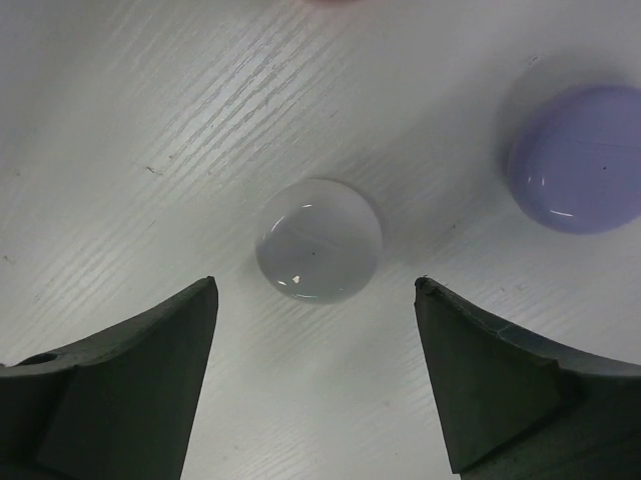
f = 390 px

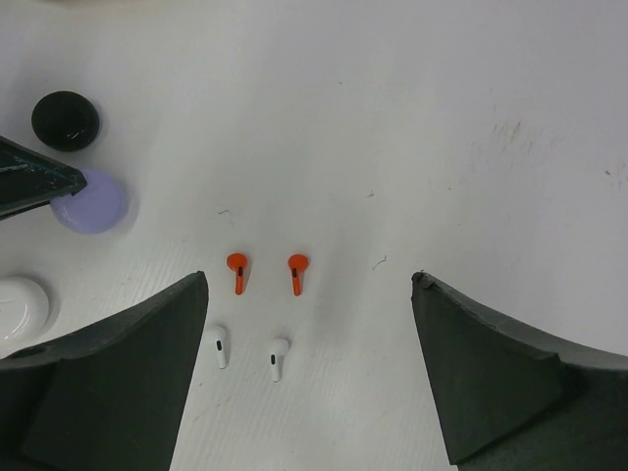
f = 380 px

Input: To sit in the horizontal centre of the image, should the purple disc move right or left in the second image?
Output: right
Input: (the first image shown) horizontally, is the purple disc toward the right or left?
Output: right
